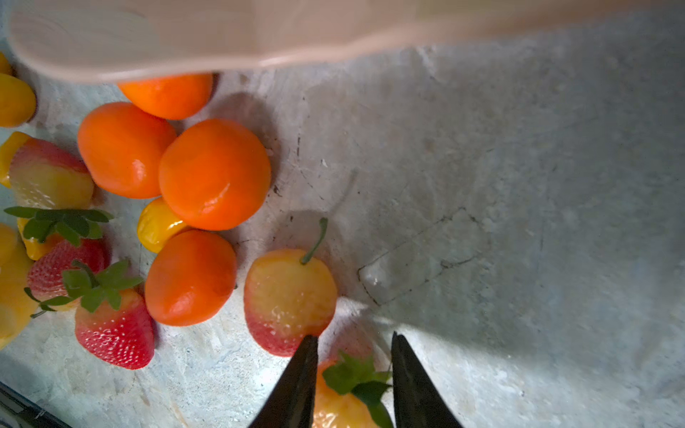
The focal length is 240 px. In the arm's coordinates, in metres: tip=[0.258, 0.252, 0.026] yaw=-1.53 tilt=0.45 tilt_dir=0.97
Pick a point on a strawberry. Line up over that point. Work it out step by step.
Strawberry: pixel (115, 335)
Going straight down, the gripper lands at: (365, 316)
Error right in the picture ≈ -0.160 m
Error up in the picture ≈ -0.035 m
Picture right, in the arm's axes = (cos(yaw), sin(yaw)) = (cos(-1.53), sin(-1.53)) = (0.041, -0.999)
Picture up, in the arm's axes = (-sin(yaw), cos(yaw)) = (0.999, 0.041)
Move = error right * picture right + error up * picture up = -0.160 * (0.041, -0.999) + (-0.035) * (0.999, 0.041) = (-0.042, 0.158) m
New position = tip + move = (0.258, 0.252) + (-0.042, 0.158) = (0.216, 0.410) m
Length of the move = sqrt((-0.042)^2 + 0.158^2) = 0.163 m
Lined up to begin with (within 0.02 m)? 0.163 >= 0.02, so no
